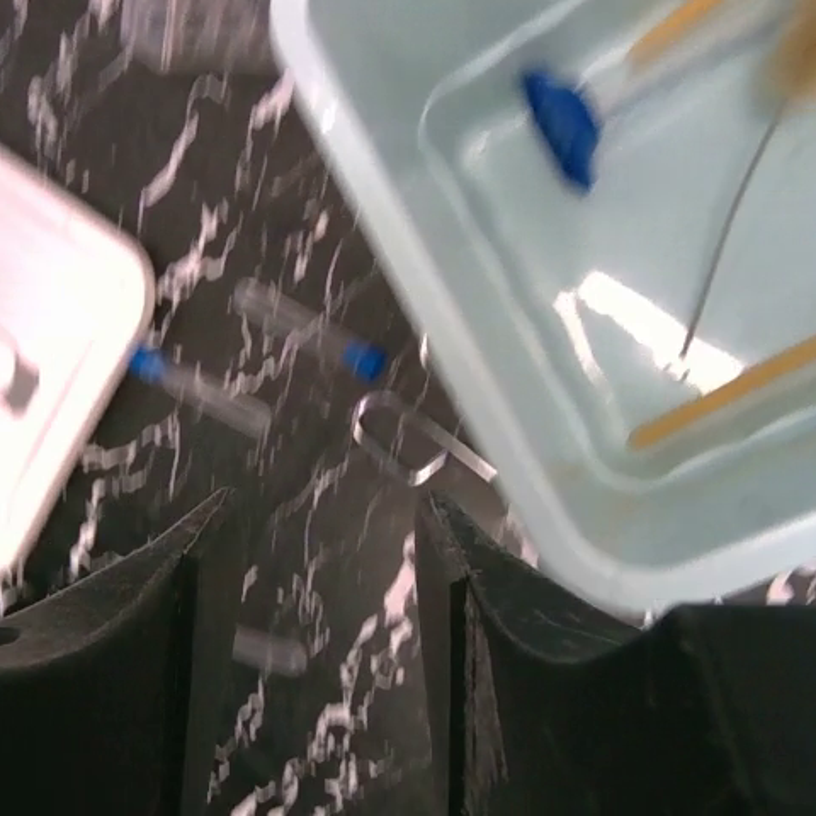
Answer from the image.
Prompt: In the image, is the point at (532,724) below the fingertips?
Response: yes

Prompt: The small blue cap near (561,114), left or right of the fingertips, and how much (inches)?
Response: 3.4 in to the right

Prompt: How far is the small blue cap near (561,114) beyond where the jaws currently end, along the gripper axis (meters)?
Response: 0.187 m

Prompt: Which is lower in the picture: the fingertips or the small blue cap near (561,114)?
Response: the fingertips

